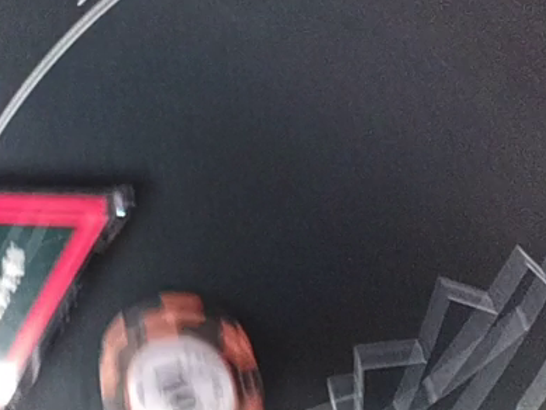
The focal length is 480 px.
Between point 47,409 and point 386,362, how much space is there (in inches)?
3.63

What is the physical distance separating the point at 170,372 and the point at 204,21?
0.284 ft

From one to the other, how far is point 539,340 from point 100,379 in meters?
0.124

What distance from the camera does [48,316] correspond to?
0.336 feet

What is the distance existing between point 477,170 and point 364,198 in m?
0.034

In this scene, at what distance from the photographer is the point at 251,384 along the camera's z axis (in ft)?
0.365

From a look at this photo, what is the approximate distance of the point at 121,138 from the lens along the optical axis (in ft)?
0.370

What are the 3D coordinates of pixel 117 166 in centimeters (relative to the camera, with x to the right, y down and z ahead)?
(-3.8, -1.0, 11.3)

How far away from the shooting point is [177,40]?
11.4 cm

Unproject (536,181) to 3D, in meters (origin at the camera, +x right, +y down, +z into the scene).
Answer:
(0.076, -0.007, 0.124)

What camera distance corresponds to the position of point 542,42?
0.406 feet

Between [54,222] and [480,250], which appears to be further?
[480,250]

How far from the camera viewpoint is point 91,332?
0.113 m

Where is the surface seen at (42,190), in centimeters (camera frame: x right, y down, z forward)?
(-5.8, -0.4, 11.1)

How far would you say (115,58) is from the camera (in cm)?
11.2

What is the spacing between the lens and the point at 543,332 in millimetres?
125

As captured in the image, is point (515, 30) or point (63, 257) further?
point (515, 30)

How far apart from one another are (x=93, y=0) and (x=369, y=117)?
0.077 meters

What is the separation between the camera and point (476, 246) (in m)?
0.122

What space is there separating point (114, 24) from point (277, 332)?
8.8 cm
